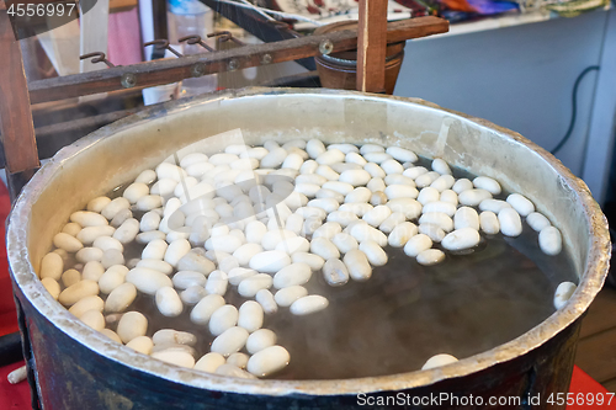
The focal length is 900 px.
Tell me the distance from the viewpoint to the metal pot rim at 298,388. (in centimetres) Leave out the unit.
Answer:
68
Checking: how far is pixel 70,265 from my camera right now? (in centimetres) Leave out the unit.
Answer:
93
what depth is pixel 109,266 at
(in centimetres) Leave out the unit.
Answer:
93
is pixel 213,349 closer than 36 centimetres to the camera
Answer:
no
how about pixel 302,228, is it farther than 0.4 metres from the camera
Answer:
yes
